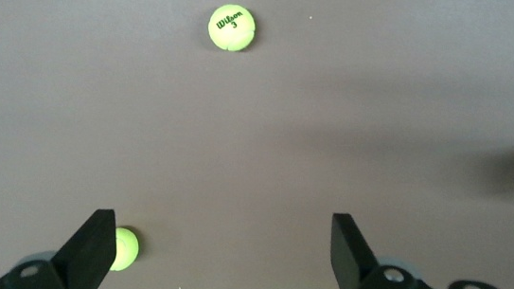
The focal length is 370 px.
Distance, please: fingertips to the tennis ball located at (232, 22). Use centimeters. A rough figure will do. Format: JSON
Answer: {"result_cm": 39}
